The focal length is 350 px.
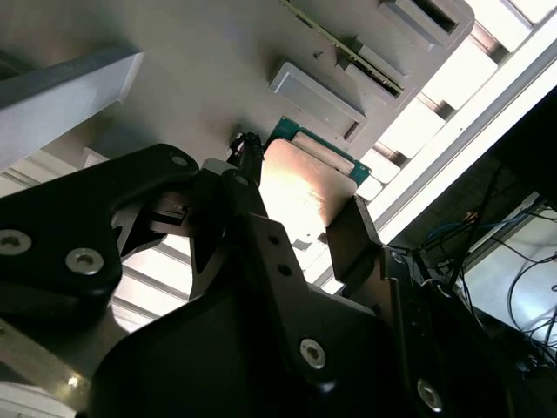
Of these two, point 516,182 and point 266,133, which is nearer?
point 266,133

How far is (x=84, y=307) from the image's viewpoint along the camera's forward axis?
0.207 feet

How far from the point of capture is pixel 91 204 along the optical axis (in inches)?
3.15

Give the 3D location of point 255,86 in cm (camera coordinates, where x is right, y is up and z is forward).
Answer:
(-1.3, 6.9, 19.9)

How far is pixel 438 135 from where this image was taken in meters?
0.22

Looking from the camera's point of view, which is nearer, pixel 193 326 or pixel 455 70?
pixel 193 326

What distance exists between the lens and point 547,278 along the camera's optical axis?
1224 mm

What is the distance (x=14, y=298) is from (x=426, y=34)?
0.632ft

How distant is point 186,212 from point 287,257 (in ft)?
0.13

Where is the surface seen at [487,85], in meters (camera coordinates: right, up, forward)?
(0.125, 0.072, 0.203)

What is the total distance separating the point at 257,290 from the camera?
0.249 ft

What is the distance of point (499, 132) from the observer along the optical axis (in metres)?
0.22

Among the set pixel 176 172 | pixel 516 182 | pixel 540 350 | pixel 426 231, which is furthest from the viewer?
pixel 540 350

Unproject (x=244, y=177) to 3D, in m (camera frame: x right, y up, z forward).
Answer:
(-0.011, 0.010, 0.117)

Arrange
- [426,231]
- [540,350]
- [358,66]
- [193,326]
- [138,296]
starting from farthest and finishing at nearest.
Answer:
[540,350] > [426,231] > [138,296] > [358,66] > [193,326]

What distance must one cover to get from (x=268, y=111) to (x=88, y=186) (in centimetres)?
13.8

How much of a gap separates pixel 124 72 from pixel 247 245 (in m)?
0.15

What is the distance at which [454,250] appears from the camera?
122.0 cm

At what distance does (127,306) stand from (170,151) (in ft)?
0.81

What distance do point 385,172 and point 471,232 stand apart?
96.8 cm

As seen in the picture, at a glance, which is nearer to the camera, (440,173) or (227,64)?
(227,64)

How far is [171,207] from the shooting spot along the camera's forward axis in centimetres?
10.7

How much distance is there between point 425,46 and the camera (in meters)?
0.18
